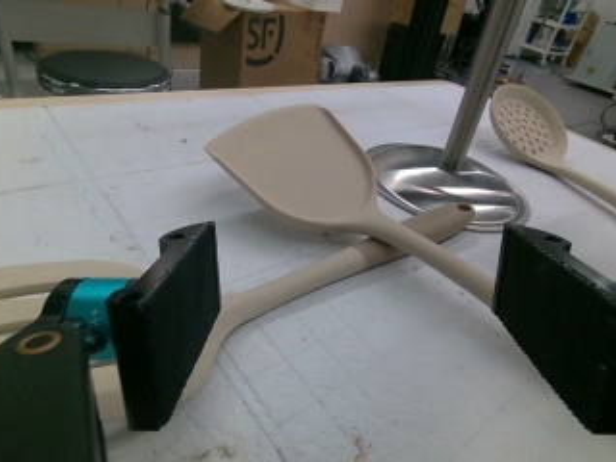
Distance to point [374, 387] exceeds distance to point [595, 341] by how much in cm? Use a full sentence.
Point [374, 387] sits deeper in the scene than point [595, 341], by 11 cm.

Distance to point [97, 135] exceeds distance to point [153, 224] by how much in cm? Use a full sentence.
Point [97, 135] sits deeper in the scene than point [153, 224], by 8 cm.

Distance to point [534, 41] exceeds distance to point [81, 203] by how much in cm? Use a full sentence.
Point [534, 41] sits deeper in the scene than point [81, 203], by 344 cm.

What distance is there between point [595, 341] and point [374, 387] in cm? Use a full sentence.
The actual distance between point [595, 341] and point [374, 387] is close to 12 cm.

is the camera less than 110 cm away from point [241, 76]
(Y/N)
N

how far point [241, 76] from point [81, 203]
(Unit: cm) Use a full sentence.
Point [241, 76] and point [81, 203] sit about 155 cm from each other.

